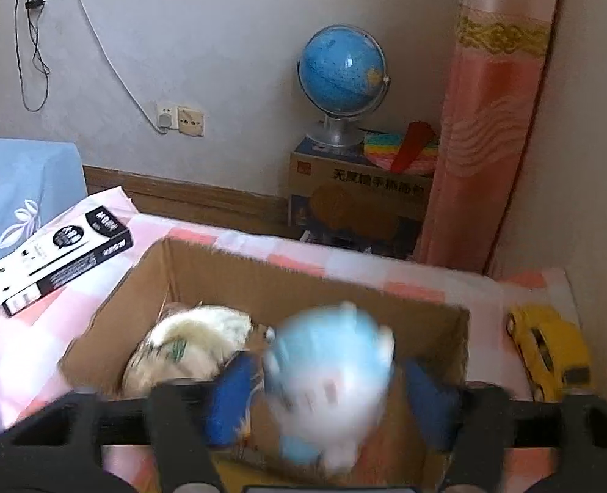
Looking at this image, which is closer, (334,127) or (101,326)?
(101,326)

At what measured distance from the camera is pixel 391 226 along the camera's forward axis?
3.435 ft

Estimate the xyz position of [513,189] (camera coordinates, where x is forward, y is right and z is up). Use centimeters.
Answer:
(77.0, 38.3, 10.6)

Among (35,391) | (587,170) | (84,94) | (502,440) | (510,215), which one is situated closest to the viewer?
(502,440)

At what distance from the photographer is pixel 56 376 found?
31.3cm

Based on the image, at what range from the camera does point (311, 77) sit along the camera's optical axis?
967 mm

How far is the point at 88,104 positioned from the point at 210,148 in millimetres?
497

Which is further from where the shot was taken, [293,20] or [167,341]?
[293,20]

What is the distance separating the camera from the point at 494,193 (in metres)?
0.769

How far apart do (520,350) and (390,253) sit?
75.3cm

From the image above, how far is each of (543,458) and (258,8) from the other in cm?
117.0

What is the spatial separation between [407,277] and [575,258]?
18.8cm

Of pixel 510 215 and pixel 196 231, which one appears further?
pixel 510 215

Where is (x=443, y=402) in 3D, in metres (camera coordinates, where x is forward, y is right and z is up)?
(0.093, 0.031, -0.034)

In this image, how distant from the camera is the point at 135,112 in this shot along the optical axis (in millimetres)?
1371

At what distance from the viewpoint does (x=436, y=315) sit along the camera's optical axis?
291 mm

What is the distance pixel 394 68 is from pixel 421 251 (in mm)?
497

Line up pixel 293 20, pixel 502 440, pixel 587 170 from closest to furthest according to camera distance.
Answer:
pixel 502 440
pixel 587 170
pixel 293 20

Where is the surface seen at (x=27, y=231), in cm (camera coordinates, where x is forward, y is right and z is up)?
(77.3, -53.9, 3.2)

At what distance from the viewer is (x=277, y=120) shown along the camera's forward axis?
4.129 feet

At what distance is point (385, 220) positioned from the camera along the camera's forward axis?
1.044 m

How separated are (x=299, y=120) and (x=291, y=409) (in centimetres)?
118.6

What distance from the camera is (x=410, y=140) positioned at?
1.082m
